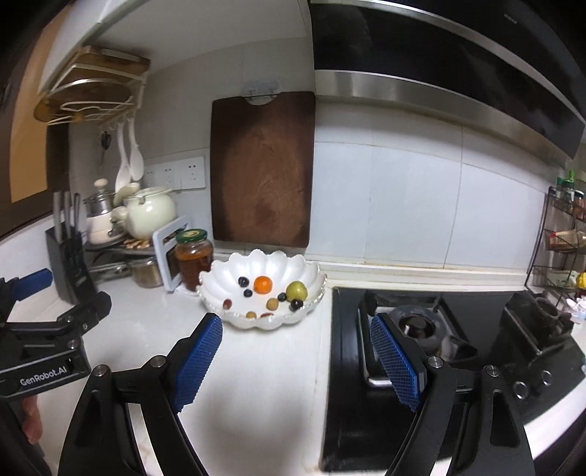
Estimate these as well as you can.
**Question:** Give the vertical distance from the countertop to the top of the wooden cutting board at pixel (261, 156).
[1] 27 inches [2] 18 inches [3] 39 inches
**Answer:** [2]

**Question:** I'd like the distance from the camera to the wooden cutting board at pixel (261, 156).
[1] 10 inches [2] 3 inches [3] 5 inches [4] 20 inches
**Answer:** [4]

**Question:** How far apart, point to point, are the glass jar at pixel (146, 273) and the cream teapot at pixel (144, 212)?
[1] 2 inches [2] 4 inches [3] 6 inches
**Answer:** [3]

